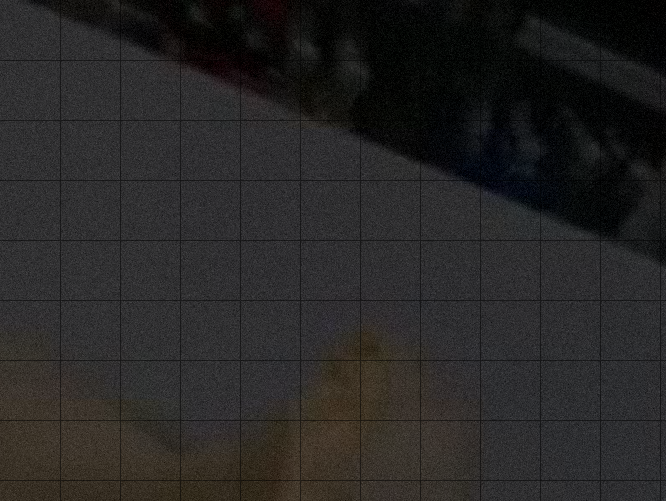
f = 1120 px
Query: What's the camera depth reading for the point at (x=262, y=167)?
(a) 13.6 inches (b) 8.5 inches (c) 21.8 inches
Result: (c) 21.8 inches
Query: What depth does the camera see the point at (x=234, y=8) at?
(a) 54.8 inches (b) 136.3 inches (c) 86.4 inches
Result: (a) 54.8 inches
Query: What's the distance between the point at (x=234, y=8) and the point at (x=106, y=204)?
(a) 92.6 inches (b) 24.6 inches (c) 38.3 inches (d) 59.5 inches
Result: (c) 38.3 inches
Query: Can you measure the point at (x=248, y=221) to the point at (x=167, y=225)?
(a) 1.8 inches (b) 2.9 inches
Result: (a) 1.8 inches
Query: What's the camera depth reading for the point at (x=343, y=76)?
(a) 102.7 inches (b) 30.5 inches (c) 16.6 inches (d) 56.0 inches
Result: (d) 56.0 inches
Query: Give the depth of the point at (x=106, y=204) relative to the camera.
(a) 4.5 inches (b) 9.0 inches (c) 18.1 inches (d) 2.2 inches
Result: (c) 18.1 inches
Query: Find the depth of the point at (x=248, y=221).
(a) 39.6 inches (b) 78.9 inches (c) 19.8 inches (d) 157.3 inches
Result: (c) 19.8 inches
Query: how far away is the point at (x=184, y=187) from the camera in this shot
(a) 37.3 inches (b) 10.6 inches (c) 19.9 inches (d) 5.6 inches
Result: (c) 19.9 inches
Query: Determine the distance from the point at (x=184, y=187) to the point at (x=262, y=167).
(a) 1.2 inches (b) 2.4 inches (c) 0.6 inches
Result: (b) 2.4 inches
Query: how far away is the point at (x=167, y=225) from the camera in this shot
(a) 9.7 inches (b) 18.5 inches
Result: (b) 18.5 inches
